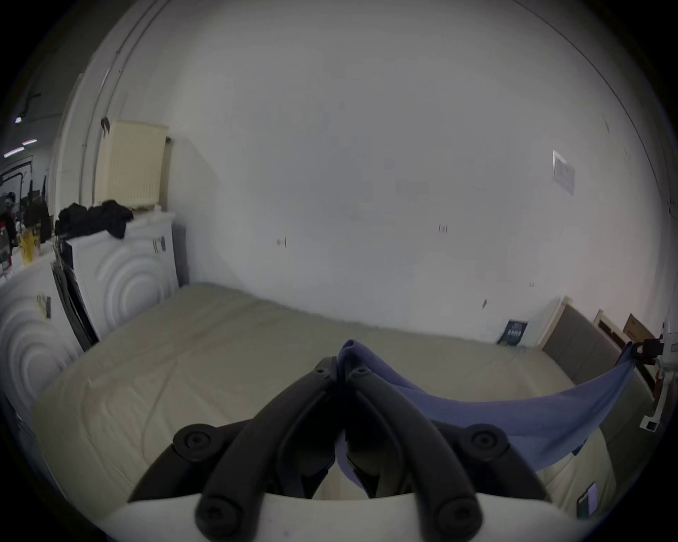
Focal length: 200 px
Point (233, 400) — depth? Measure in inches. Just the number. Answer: 15.1
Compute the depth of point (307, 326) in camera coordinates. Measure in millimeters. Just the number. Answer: 744
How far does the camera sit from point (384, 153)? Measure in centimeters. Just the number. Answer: 66.2
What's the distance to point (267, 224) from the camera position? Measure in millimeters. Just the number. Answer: 821
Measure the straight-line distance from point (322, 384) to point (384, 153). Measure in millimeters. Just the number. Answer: 785
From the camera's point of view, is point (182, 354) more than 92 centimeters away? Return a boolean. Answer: False
